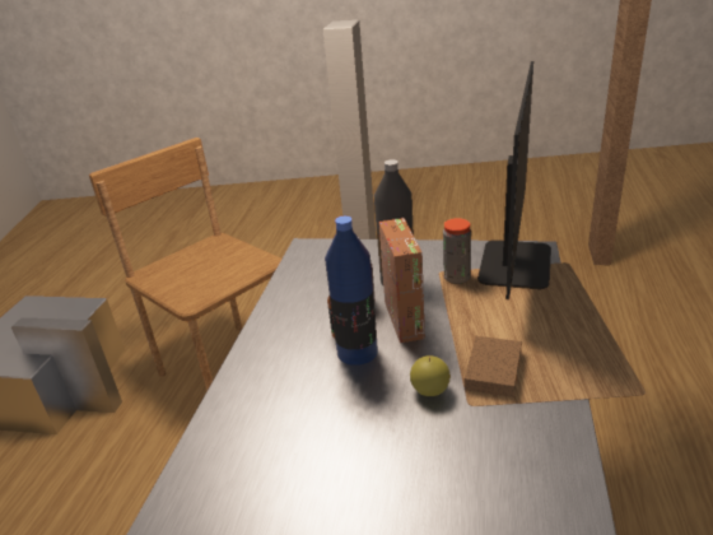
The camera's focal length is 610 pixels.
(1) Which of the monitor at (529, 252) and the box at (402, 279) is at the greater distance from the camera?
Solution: monitor
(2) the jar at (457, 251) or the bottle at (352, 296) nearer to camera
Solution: bottle
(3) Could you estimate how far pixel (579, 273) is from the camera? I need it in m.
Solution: 2.80
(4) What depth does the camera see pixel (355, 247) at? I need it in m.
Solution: 1.14
